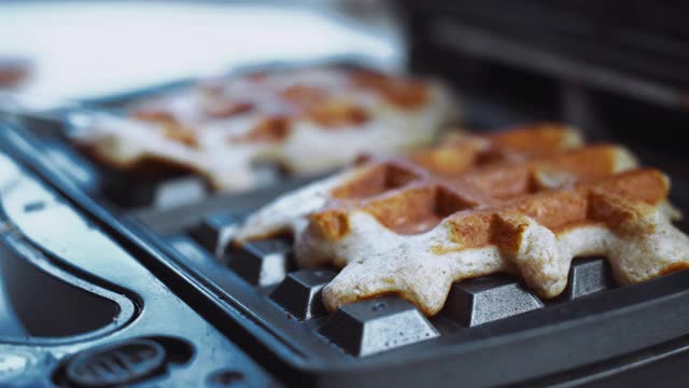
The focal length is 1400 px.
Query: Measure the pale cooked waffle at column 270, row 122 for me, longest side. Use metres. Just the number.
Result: 0.12
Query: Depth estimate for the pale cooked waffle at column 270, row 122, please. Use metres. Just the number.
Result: 0.42
